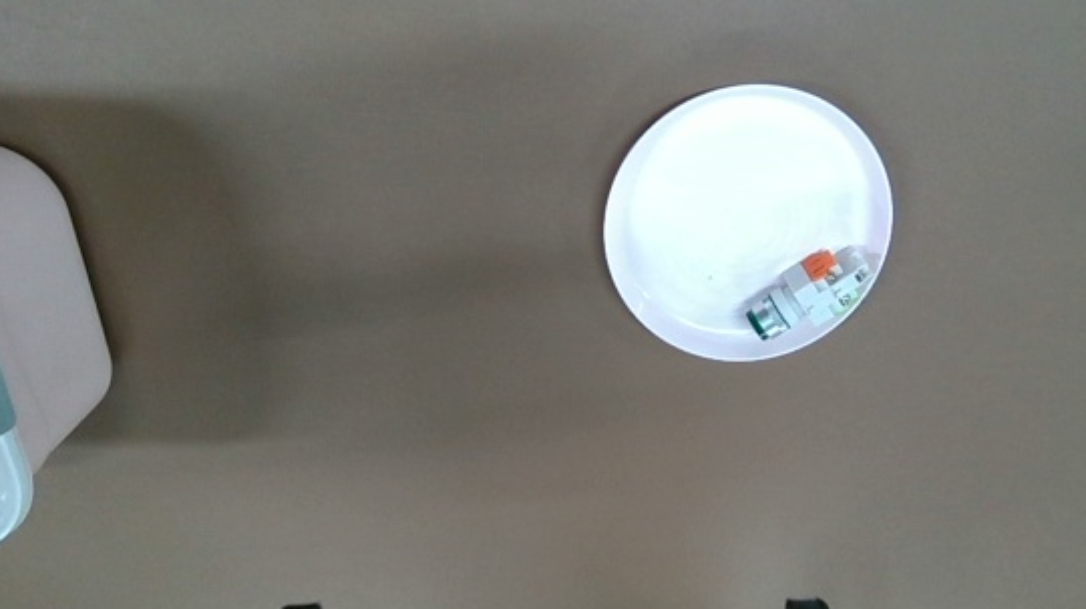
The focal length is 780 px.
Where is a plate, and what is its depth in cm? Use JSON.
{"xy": [753, 177], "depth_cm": 50.0}
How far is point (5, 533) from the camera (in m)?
0.440
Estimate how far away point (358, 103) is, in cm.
48.6
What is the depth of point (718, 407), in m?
0.574
